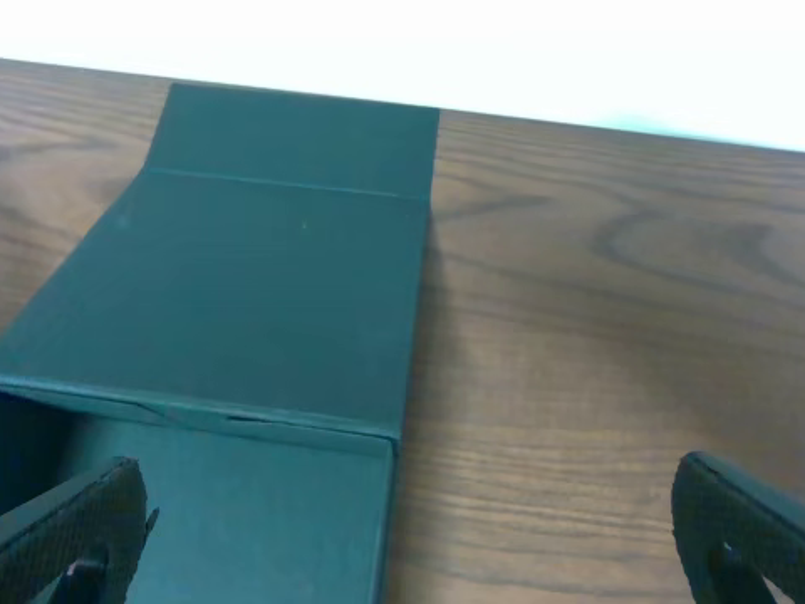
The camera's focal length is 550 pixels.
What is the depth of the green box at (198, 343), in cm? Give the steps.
Actual span: about 19.8 cm
Edge pixels: (15, 319), (408, 372)
Span in pixels = sqrt((408 - 15)^2 + (372 - 319)^2) = 397 px
Distance = focal length * actual span / span in pixels = 550 * 19.8 / 397 = 27.4 cm
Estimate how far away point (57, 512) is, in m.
0.073
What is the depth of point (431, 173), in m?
0.378
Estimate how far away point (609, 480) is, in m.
0.308
